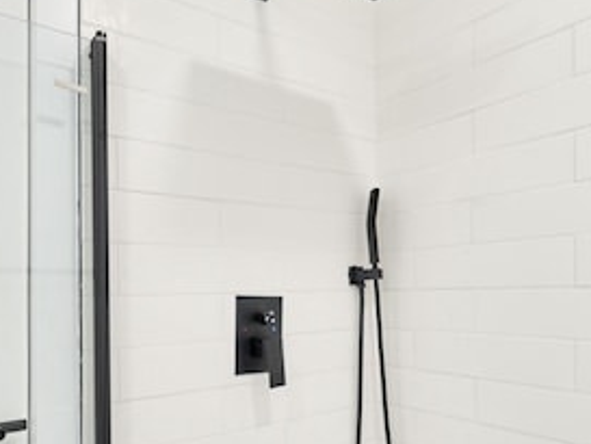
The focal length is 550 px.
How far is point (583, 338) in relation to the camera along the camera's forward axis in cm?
121

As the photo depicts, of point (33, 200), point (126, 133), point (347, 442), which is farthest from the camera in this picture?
point (347, 442)

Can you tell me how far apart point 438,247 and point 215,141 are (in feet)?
2.26

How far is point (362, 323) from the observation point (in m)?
1.68

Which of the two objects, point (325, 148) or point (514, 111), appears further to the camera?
point (325, 148)

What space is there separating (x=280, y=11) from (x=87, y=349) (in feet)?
3.47

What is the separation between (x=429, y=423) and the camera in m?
1.55

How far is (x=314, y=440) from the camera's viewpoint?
5.03ft

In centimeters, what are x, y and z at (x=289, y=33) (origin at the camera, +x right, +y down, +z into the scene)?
(-2, -54, 161)

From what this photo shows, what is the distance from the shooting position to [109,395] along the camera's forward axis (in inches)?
43.6

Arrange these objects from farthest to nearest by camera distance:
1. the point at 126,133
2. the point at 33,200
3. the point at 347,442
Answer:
the point at 347,442 > the point at 126,133 > the point at 33,200

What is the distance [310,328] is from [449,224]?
19.4 inches

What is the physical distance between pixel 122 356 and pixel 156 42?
0.75 m

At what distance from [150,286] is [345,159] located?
73cm

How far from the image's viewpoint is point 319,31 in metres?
1.68

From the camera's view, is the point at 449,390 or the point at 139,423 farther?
the point at 449,390

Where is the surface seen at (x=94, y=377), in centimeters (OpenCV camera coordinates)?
(-42, 33, 111)

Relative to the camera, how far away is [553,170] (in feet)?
4.27

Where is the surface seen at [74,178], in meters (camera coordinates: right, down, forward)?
(-0.46, -0.09, 1.14)

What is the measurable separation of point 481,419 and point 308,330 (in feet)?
1.71

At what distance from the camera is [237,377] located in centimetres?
140

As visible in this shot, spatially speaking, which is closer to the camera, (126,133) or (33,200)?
(33,200)

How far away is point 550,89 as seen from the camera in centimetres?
132
